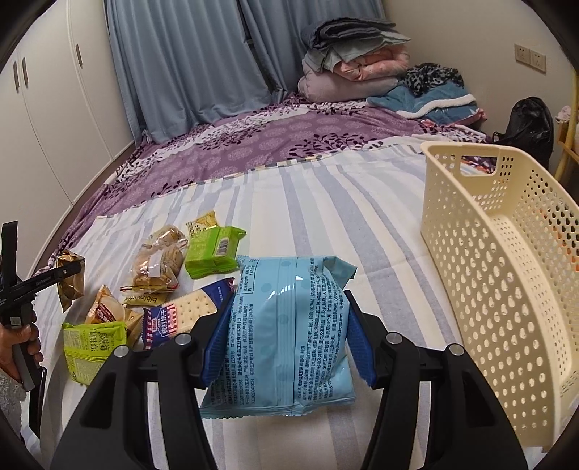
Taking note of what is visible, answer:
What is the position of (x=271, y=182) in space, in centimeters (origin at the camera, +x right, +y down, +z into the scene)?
(-3.3, -11.0, 42.6)

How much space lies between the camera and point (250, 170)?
0.613 m

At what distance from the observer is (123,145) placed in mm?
1035

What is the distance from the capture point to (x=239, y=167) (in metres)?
0.662

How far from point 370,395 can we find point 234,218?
29.8cm

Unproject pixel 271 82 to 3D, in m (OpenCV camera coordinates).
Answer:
(-0.106, -0.972, 1.141)

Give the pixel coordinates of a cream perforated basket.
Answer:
(507, 267)

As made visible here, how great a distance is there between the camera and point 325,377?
91mm

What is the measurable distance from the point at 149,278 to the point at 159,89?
55.88 inches

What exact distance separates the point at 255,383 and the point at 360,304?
0.438 ft

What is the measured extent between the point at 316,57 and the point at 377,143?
76.8cm

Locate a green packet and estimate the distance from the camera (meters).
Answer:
(214, 249), 0.253 meters

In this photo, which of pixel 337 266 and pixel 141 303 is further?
pixel 141 303

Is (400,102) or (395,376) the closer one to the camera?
(395,376)

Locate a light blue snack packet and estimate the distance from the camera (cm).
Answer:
(289, 332), 9.4 cm

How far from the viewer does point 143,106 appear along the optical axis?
1.031 m

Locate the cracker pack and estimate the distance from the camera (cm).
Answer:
(184, 314), 19.9 cm

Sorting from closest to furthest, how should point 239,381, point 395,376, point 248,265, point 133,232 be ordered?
point 395,376 < point 239,381 < point 248,265 < point 133,232

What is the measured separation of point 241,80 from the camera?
1.098 meters

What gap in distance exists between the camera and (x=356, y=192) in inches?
12.93

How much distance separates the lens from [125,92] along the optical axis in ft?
2.983
